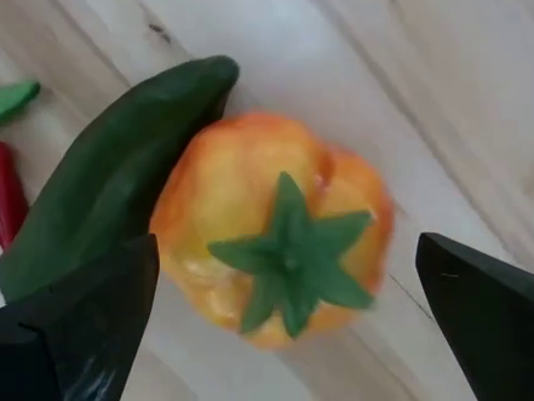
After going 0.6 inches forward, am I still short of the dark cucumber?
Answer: Yes
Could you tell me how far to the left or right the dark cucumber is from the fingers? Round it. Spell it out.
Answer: Left by three inches
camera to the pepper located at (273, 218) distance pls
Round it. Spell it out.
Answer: Four inches
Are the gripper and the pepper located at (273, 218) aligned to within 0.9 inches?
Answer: Yes
